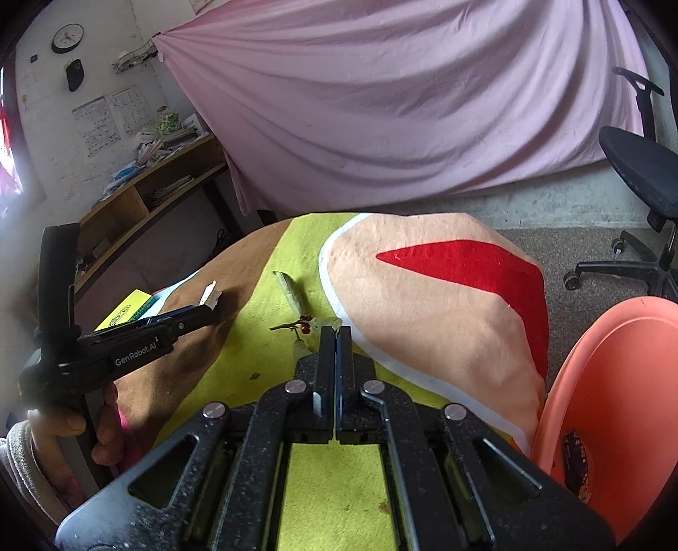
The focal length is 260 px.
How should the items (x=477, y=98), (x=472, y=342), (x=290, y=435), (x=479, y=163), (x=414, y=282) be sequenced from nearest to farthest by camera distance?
(x=290, y=435) < (x=472, y=342) < (x=414, y=282) < (x=477, y=98) < (x=479, y=163)

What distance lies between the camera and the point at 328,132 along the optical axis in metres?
0.845

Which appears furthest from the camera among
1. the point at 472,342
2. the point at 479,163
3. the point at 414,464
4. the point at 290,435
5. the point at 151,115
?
the point at 151,115

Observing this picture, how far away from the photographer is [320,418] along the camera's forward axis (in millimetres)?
71

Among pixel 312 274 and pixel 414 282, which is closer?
pixel 414 282

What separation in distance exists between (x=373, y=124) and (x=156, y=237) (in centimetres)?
109.8

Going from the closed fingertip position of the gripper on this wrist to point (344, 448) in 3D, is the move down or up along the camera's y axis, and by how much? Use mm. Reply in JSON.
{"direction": "down", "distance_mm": 50}

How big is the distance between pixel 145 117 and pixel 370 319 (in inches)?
57.78

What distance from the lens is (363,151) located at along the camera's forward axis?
0.863 meters

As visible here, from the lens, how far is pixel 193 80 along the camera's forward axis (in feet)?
2.527

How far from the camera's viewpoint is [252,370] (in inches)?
6.61

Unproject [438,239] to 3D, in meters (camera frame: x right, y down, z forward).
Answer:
(0.087, -0.025, 0.205)

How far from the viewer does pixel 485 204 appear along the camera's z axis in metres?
0.902

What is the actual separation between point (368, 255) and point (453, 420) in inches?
6.25

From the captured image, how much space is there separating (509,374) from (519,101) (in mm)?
898

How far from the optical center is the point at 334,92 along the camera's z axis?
748 millimetres

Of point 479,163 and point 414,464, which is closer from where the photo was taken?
point 414,464

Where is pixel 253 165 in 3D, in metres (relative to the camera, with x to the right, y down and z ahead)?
(-0.334, -0.432, 0.985)

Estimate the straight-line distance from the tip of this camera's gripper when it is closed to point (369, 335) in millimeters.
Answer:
39

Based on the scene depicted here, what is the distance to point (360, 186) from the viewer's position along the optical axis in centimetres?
95.0

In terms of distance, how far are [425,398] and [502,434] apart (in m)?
0.050

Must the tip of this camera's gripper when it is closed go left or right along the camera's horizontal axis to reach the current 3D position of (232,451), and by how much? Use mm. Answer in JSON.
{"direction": "left", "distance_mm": 31}

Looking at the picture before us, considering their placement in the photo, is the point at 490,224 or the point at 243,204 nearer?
the point at 490,224

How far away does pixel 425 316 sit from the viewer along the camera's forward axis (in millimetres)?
153

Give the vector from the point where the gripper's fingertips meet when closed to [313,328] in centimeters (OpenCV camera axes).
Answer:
(-1.5, 0.3, 4.2)

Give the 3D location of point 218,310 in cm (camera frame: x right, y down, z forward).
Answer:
(-11.2, 4.0, 23.4)

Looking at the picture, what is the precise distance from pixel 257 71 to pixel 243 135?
0.274 meters
